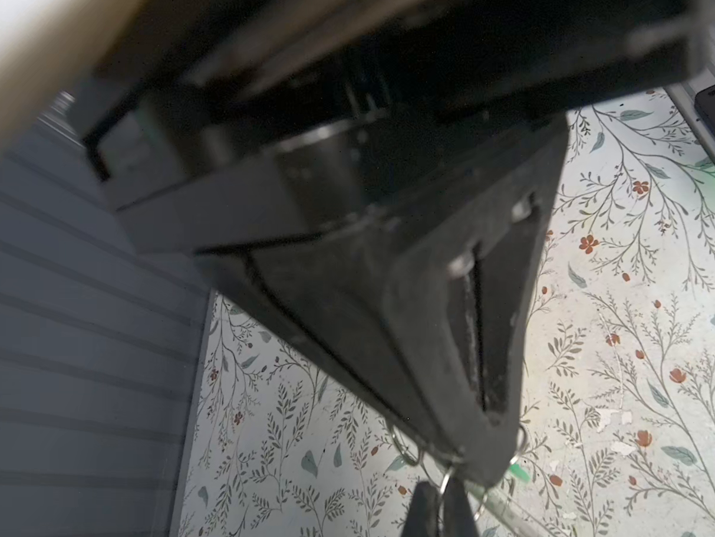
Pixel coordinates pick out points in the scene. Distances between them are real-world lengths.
the point at (648,230) distance from the point at (517,331)	36.0 cm
measured distance the point at (506,431) to the point at (156,467)	62.7 cm
camera-to-point at (225,514) distance	51.3 cm
the point at (695,202) / the point at (225,514) distance	61.2 cm
the point at (156,467) distance to camera	60.0 cm
